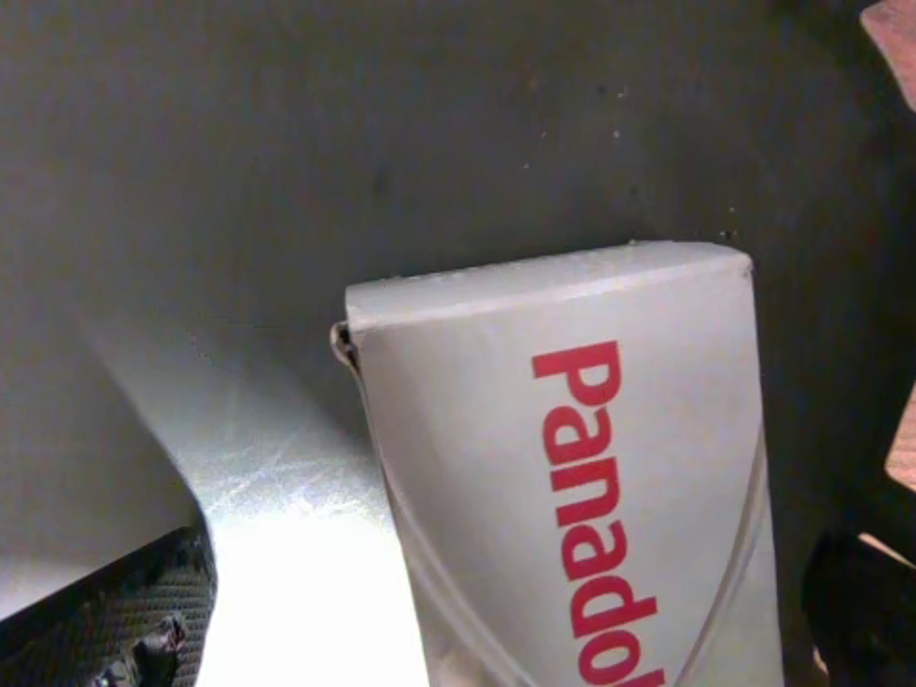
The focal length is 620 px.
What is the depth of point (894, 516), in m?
0.097
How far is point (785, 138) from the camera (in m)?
0.087
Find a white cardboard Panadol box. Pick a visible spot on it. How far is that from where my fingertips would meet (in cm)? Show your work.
Where the fingertips would meet: at (500, 563), depth ≈ 9.5 cm
White cardboard Panadol box: at (560, 371), depth ≈ 7.3 cm
Forward = object depth − fingertip depth = 7.3 − 9.5 = -2.2 cm
Right of the fingertips ≈ 0.7 cm
Down from the fingertips ≈ -3.1 cm
Straight-line distance = √(forward² + right² + down²) = √((-2.2)² + 0.7² + (-3.1)²) = 3.9 cm
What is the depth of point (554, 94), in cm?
8.2
